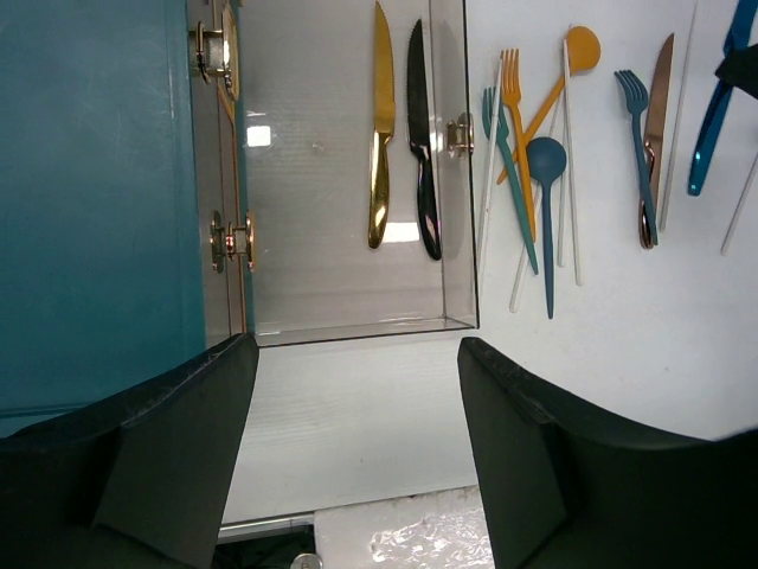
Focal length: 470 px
Operator: How far is the gold knife near 383,44 from my fingertips?
Robot: I'd put it at 13.9 inches.
Operator: How far must I translate sideways so my jaws align with the black knife near 419,141?
Robot: Best guess: 1.8 inches to the right.
Operator: Along the gripper's forward direction, how far do the fingertips have left to the black knife near 419,141?
Robot: 11.6 inches ahead.
Operator: which way to nudge the arm for the blue spoon near 546,154, left or right
Robot: Should be right.
Operator: would 23 inches of forward travel leave the gripper short of the blue spoon near 546,154
(yes/no)
Robot: No
Operator: gripper to the blue knife near 738,36: go left or go right?
Robot: My answer: right.
Operator: After a 4 inches push forward along its pointing axis, is the end effector still shy of the blue knife near 738,36? (yes/no)
Robot: Yes
